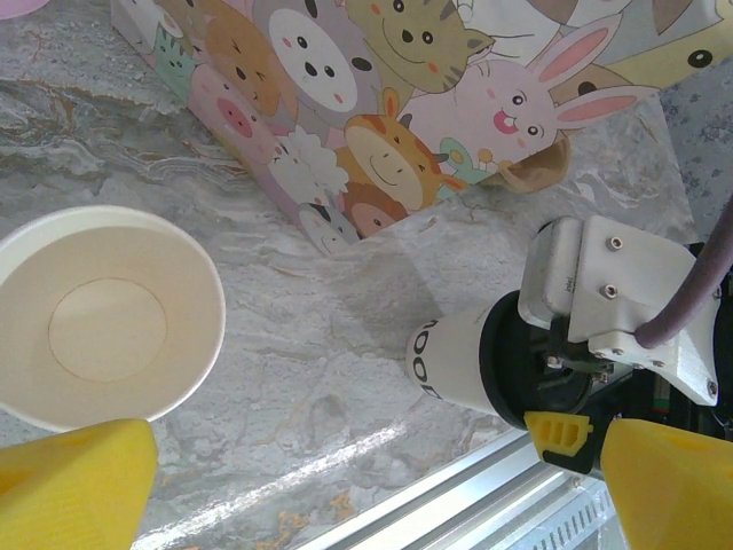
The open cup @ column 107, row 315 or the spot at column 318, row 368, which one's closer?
the open cup @ column 107, row 315
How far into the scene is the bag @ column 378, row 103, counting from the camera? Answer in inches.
approx. 7.7 inches
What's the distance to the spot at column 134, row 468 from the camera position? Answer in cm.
approx. 8.7 centimeters
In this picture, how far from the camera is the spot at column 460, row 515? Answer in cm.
approx. 36.6 centimeters
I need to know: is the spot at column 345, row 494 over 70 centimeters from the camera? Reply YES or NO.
NO
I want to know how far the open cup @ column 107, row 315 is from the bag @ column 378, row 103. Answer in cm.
approx. 19.7 centimeters
